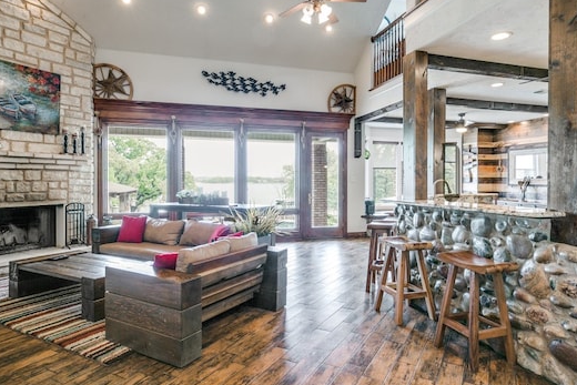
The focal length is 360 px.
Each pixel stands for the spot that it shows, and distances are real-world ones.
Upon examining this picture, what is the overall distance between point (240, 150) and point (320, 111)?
186 cm

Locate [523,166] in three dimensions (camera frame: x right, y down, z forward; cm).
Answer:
(506, -55, 749)

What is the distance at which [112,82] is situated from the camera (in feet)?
21.7

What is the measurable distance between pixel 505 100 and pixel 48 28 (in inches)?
296

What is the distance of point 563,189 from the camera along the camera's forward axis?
2.28 meters

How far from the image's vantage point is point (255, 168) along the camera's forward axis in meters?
7.42

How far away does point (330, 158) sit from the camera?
25.2 feet

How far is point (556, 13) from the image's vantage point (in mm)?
2306

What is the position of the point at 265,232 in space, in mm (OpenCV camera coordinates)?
(-268, 481, 4390)

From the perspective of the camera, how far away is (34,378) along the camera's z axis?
243 cm

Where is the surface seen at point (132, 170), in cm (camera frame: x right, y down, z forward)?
(-288, -42, 686)

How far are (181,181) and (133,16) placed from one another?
2.94m

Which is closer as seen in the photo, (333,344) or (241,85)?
(333,344)

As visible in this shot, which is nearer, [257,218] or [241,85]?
[257,218]

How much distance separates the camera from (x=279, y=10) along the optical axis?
6263mm

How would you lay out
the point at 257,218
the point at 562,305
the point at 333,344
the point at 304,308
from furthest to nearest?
the point at 257,218 → the point at 304,308 → the point at 333,344 → the point at 562,305

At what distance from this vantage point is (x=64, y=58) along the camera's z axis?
6031 millimetres

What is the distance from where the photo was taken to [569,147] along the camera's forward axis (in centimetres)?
222

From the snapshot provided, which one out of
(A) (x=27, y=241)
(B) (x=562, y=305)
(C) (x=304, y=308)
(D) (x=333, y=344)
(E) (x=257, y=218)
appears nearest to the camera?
(B) (x=562, y=305)

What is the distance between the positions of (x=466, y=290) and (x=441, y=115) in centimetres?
306

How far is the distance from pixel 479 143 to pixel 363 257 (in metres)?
4.62

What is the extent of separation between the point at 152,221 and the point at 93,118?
277 cm

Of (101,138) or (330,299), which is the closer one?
(330,299)
